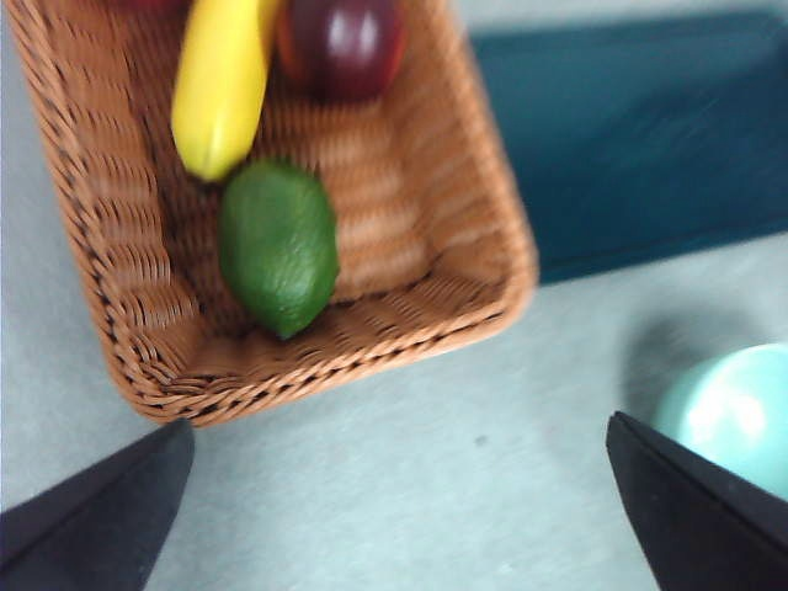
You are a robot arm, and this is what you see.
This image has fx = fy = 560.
In image coordinates, is the end effector's position right of the avocado? (Y/N)
Y.
Which way across the photo must the avocado be dragged so that it reaches the basket at pixel (480,245)? Answer right or left.
Right.
Would the fingertips end up short of the basket at pixel (480,245) if the gripper moved forward exactly 0.1 m? (Y/N)
Y.
Would the fingertips end up short of the avocado if the gripper moved forward exactly 0.07 m? (Y/N)
Y.
